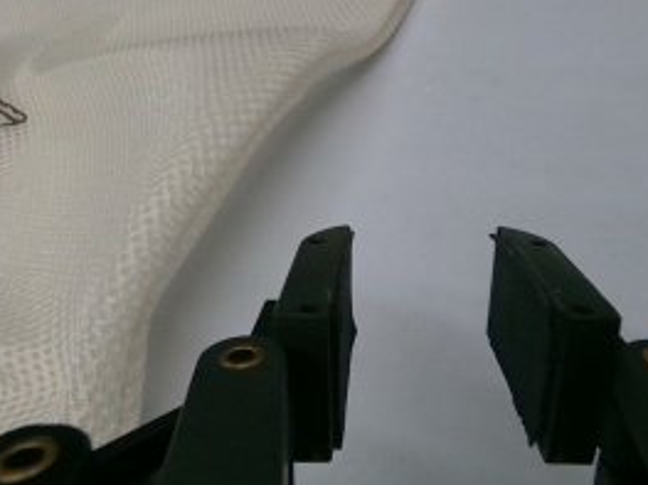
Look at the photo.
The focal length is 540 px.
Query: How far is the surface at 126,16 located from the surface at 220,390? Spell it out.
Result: thirty-four centimetres
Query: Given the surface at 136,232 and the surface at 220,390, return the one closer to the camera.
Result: the surface at 220,390
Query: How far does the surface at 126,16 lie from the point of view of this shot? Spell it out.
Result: thirty-five centimetres
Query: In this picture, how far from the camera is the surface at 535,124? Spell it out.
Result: twenty-one centimetres
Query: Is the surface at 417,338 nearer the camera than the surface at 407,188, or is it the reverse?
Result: the surface at 417,338
